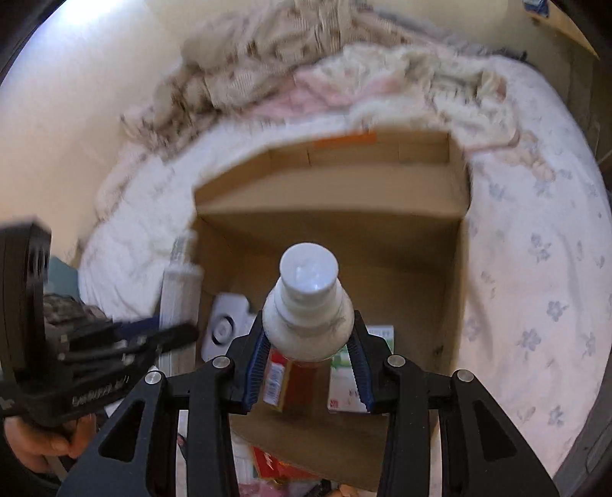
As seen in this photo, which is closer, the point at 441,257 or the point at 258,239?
the point at 441,257

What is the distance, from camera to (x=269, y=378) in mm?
182

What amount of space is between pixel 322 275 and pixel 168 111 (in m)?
1.039

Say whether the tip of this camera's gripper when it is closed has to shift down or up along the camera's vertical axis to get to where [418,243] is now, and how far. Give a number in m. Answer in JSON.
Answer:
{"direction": "up", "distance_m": 0.045}

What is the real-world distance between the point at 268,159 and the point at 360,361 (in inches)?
14.26

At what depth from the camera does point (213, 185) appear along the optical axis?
283 millimetres

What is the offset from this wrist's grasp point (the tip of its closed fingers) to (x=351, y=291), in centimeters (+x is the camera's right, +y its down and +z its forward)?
(4.7, 0.4, 11.7)

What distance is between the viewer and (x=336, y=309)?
3.29 inches

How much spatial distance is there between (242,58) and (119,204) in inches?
36.85

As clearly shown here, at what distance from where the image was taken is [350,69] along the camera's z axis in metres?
0.375

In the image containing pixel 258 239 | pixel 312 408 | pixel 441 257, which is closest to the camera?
pixel 441 257

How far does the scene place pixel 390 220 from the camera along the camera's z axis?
16.3cm

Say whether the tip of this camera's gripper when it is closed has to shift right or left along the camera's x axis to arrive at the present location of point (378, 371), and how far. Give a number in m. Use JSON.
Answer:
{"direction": "right", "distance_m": 0.025}

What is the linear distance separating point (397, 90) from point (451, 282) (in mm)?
333

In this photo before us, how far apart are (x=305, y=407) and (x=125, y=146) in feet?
5.510

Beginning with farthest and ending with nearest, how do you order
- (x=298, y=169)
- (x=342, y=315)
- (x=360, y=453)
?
(x=298, y=169), (x=360, y=453), (x=342, y=315)

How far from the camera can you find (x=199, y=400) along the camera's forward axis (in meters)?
0.057

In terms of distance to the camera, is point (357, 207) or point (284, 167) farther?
point (284, 167)

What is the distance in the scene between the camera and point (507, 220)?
18.8 centimetres

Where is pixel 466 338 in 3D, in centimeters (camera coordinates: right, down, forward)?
(14.8, 7.8, 17.1)

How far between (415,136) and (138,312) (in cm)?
57.9

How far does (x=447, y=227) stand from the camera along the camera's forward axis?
0.143 m

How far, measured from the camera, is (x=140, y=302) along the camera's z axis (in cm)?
40.3

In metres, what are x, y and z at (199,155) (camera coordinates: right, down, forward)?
(-0.327, -0.302, 0.622)

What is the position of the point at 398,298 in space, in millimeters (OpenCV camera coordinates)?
(92, 44, 222)

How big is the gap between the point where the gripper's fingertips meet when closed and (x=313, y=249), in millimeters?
63

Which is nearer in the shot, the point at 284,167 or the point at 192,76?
the point at 284,167
